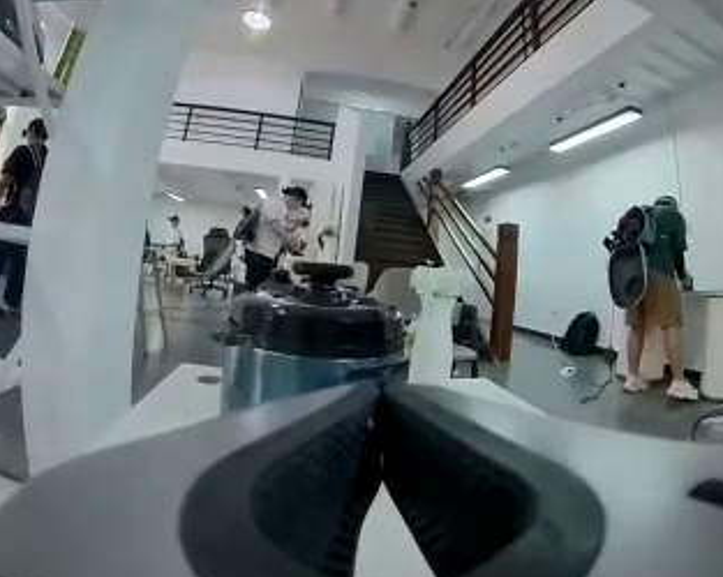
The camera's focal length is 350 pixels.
**cooker visible?**
yep

**How much is the distance from point (557,70) to point (199,109)? (Unit: metres) Number only.**
6.08

**Need to know if point (84,88) is further from the camera than point (615,225).**
nope

